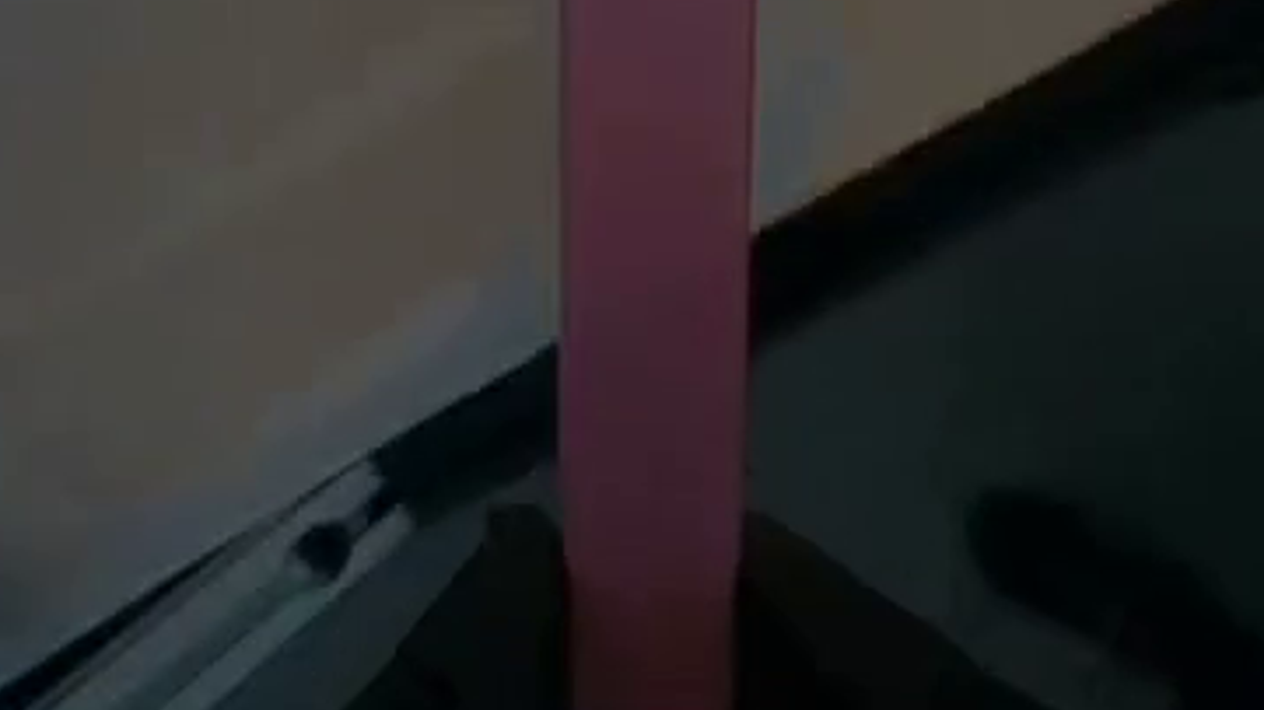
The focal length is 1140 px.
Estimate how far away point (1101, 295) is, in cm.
23.1
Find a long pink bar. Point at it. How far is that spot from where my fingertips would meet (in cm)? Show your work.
Where the fingertips would meet: at (649, 559), depth ≈ 11.0 cm
Long pink bar: at (663, 211), depth ≈ 8.9 cm
Ahead = object depth - fingertip depth = 8.9 - 11.0 = -2.1 cm
Right of the fingertips ≈ -0.1 cm
Down from the fingertips ≈ -3.1 cm
Straight-line distance = sqrt(ahead^2 + right^2 + down^2) = sqrt((-2.1)^2 + (-0.1)^2 + (-3.1)^2) = 3.7 cm
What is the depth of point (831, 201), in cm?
22.9
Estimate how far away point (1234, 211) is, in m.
0.225
